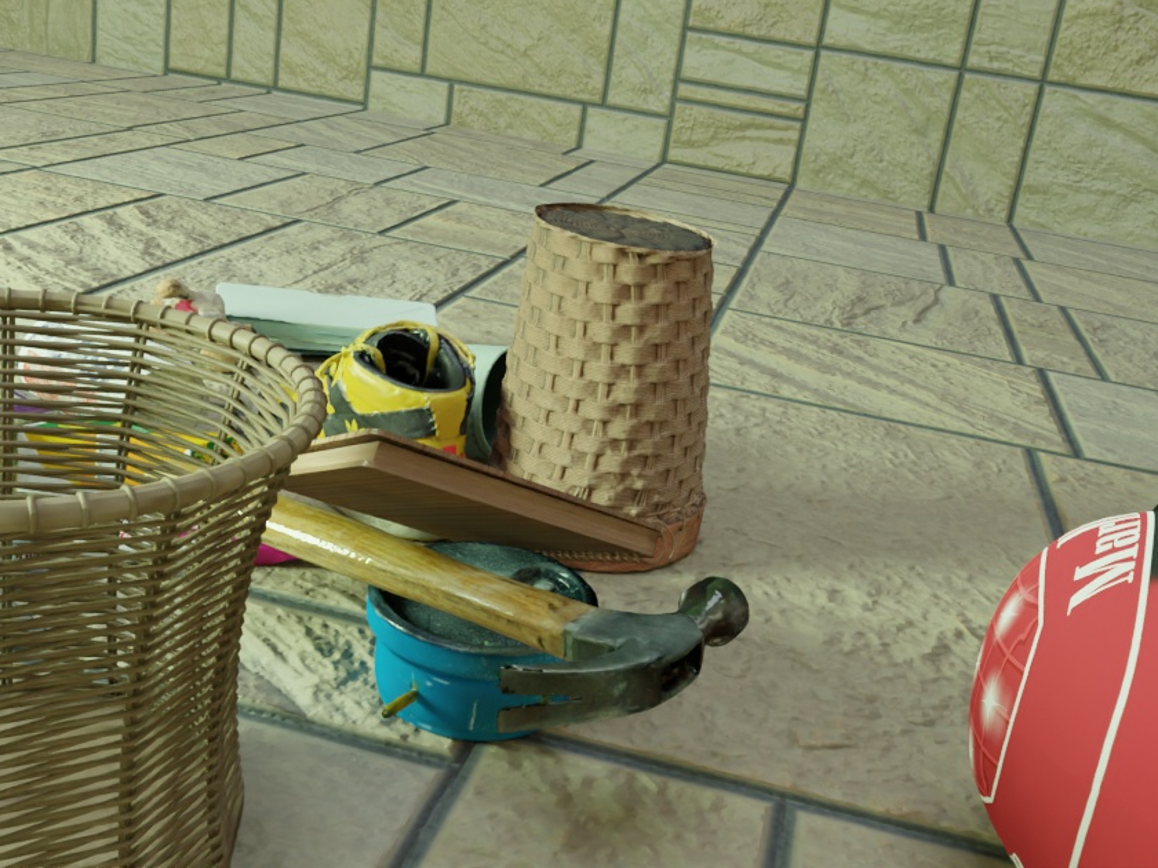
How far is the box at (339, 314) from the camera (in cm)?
113.3
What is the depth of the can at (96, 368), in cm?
88.7
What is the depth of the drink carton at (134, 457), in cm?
78.0
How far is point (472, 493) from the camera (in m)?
0.676
